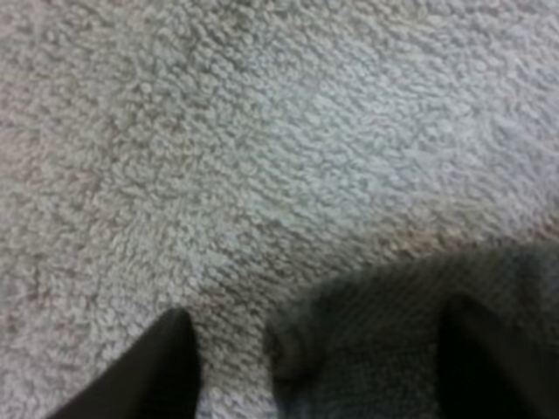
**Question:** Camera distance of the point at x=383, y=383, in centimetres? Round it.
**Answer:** 10 cm

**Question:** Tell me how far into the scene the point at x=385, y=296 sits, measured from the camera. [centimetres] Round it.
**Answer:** 11 cm

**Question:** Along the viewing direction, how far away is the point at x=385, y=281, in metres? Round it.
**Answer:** 0.11 m

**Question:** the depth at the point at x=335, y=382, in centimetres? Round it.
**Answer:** 11 cm

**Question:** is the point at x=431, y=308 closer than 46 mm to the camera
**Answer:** Nope

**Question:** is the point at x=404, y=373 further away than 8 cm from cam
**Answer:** Yep

